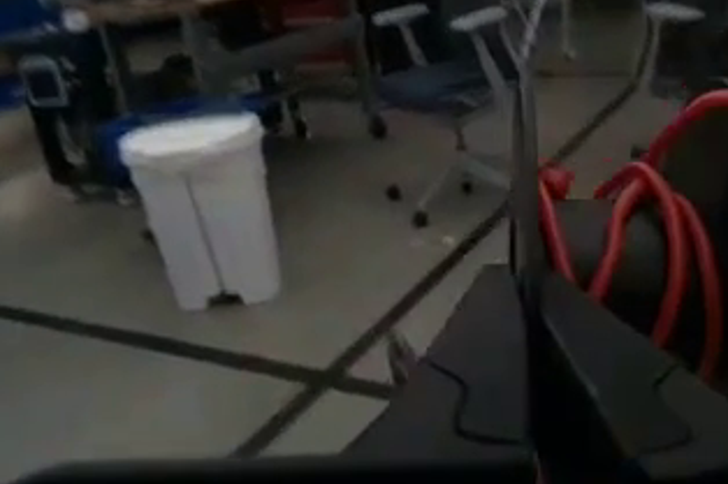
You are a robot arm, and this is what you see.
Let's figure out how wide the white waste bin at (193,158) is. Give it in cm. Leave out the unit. 37.4
